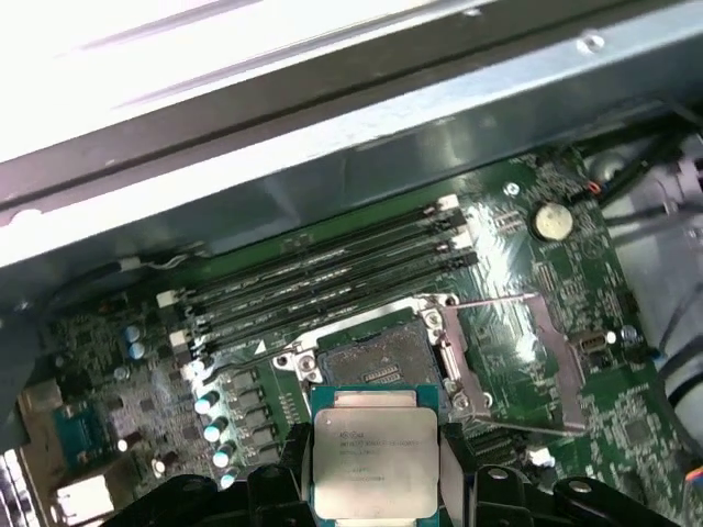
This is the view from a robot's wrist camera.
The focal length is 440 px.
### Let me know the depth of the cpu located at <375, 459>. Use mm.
150mm

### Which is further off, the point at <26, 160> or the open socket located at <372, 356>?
the open socket located at <372, 356>

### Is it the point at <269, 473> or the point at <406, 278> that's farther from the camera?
the point at <406, 278>

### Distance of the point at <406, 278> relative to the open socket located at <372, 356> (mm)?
45mm

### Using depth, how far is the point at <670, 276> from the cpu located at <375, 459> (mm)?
216mm

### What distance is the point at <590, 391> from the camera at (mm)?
236mm

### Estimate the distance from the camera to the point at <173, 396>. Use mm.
230mm

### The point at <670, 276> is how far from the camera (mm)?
253mm

